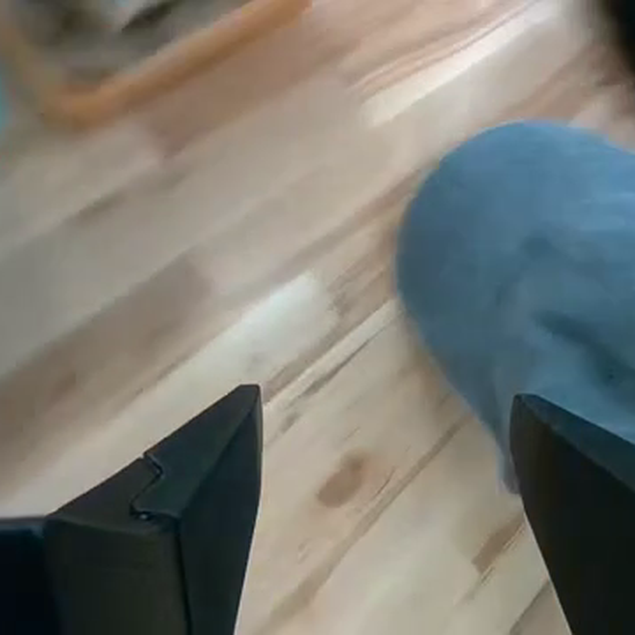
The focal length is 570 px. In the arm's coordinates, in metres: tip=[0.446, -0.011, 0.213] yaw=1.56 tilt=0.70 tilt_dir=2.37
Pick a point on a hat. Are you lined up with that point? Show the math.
Hat: pixel (602, 291)
Going straight down, the gripper lands at: (176, 409)
Error right in the picture ≈ 0.145 m
Error up in the picture ≈ 0.050 m
Picture right, in the arm's axes = (cos(yaw), sin(yaw)) = (cos(1.56), sin(1.56)) = (0.011, 1.000)
Picture up, in the arm's axes = (-sin(yaw), cos(yaw)) = (-1.000, 0.011)
Move = error right × picture right + error up × picture up = 0.145 × (0.011, 1.000) + 0.050 × (-1.000, 0.011) = (-0.048, 0.146) m
Goal = tip + move = (0.446, -0.011) + (-0.048, 0.146) = (0.398, 0.135) m
Distance to move = √((-0.048)² + 0.146²) = 0.154 m
Lined up (within 0.02 m)? 0.154 ≥ 0.02, so no
